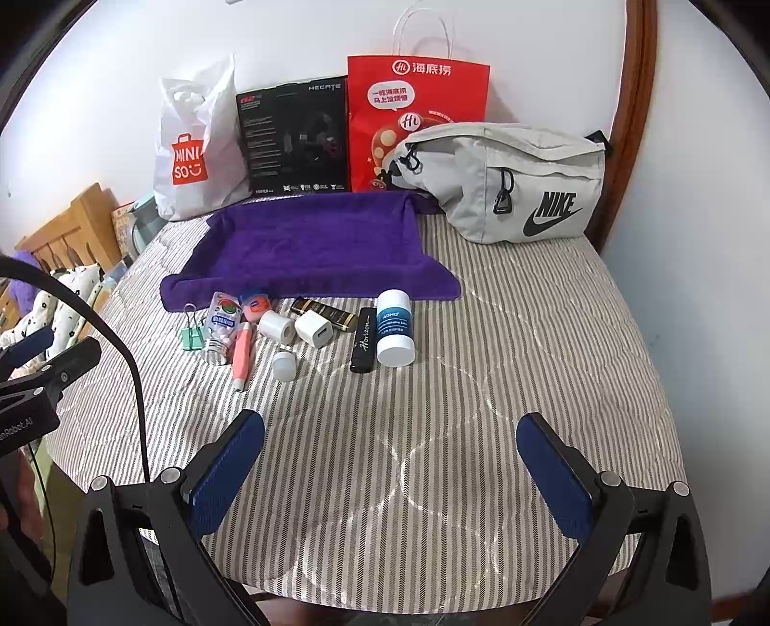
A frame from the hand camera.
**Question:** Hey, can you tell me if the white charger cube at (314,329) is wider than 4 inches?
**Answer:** No

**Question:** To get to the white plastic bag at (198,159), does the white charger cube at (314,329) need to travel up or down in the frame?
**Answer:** Up

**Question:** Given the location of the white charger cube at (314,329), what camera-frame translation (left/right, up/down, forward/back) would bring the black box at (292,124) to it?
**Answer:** 3.9 inches to the right, then 14.4 inches down, then 5.1 inches back

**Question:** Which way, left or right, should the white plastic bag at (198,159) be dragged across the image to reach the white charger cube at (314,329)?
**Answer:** Right

